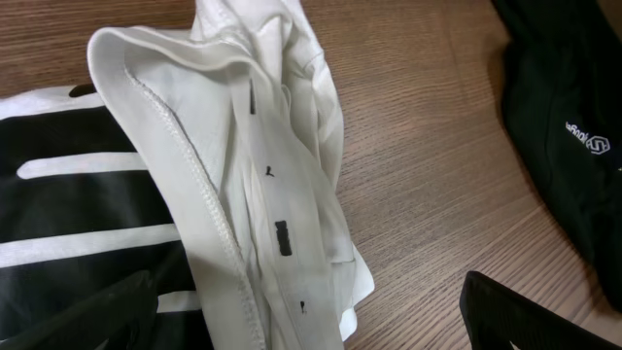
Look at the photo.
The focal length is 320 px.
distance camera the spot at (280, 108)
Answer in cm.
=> approximately 14.8 cm
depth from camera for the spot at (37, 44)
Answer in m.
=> approximately 0.152 m
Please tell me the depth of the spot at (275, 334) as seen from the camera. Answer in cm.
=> approximately 14.7 cm
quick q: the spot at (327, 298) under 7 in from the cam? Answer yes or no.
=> yes
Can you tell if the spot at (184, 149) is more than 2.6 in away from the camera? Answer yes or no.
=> yes
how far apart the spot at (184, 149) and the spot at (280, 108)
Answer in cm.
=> approximately 4.7 cm
